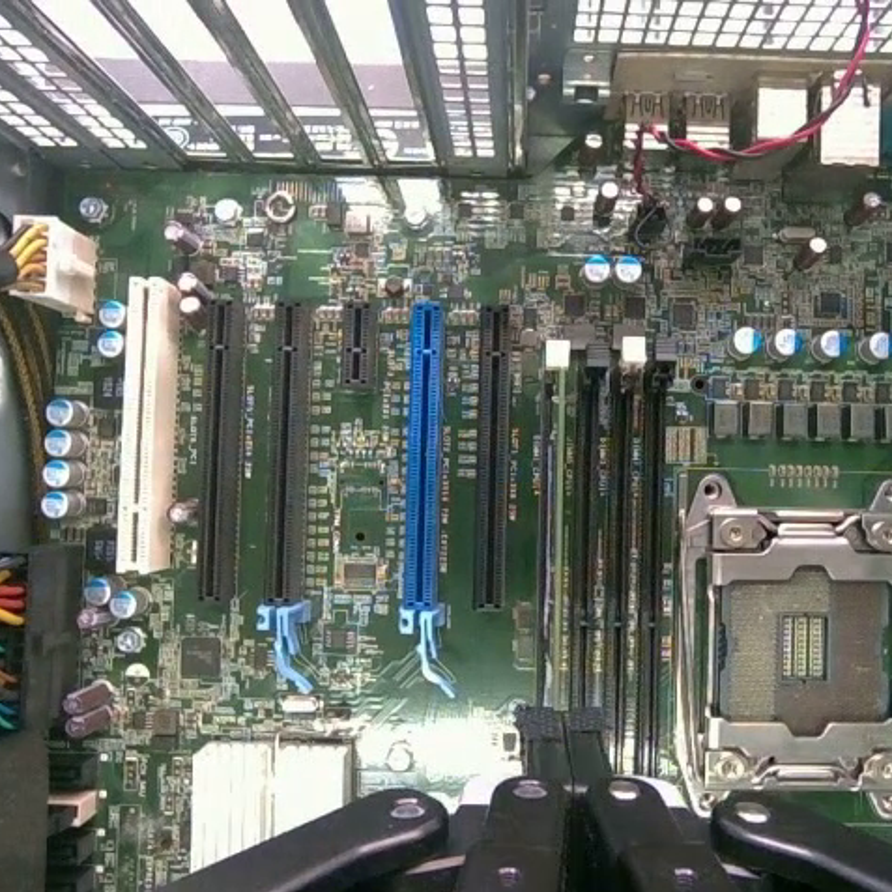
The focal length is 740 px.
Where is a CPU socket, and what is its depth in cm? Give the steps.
Pixel: (806, 668)
Edges: (806, 788), (817, 510)
Span in pixels = sqrt((817 - 806)^2 + (788 - 510)^2) = 278 px
True span ≈ 8.3 cm
Depth = focal length * true span / span in pixels = 740 * 8.3 / 278 = 22.1 cm
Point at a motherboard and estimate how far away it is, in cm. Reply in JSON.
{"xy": [477, 453], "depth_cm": 22.4}
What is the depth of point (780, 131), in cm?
20.1
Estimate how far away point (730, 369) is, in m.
0.227
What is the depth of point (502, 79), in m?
0.174
